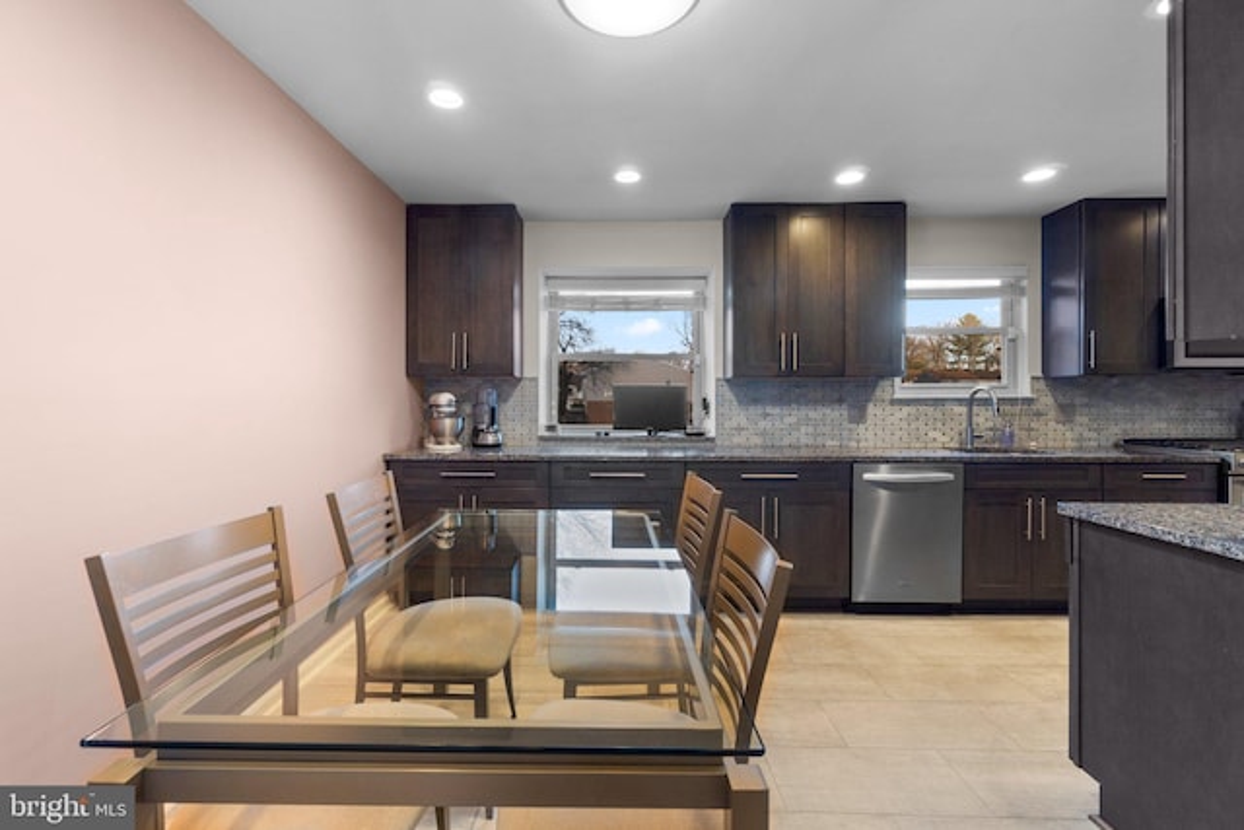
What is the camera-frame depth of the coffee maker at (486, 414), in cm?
393.8
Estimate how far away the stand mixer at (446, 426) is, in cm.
368.8
